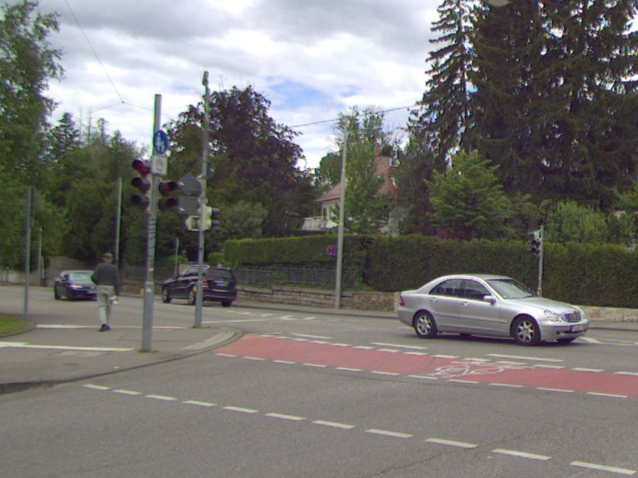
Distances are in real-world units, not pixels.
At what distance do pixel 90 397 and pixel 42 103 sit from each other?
634 inches

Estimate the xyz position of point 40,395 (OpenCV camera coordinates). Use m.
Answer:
(-3.11, 1.73, 9.50)

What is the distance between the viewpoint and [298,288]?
125ft

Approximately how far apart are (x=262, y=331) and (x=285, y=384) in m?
7.47

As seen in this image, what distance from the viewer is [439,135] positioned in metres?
58.3

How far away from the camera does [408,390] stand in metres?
8.78

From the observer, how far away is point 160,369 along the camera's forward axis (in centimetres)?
1123

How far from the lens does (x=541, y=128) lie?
130 ft

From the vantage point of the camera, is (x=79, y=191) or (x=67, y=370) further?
(x=79, y=191)

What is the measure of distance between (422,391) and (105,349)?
20.7ft

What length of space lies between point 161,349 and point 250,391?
460 centimetres

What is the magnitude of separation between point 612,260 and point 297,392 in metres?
21.0

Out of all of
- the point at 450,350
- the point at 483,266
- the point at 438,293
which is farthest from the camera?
the point at 483,266

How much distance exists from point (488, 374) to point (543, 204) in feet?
105

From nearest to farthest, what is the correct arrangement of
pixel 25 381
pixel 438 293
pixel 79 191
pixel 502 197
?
pixel 25 381
pixel 438 293
pixel 502 197
pixel 79 191

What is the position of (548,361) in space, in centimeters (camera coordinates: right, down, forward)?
(341, 177, 1105)

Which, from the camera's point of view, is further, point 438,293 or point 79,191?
point 79,191

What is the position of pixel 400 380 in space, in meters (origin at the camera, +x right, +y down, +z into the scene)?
(1.04, 1.72, 9.64)

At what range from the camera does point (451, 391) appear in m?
8.68

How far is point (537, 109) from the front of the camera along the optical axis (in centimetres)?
3924

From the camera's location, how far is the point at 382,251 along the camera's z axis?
113ft

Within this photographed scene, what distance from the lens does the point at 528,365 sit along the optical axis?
10785mm
